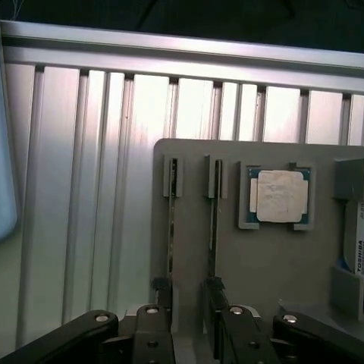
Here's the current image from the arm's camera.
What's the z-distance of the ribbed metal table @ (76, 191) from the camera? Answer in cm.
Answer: 26.0 cm
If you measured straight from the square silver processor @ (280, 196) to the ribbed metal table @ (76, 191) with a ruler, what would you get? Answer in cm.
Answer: 17.5 cm
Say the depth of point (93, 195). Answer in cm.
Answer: 26.1 cm
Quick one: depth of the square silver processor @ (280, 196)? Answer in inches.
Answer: 9.9 in
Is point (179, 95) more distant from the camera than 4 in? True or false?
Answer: True
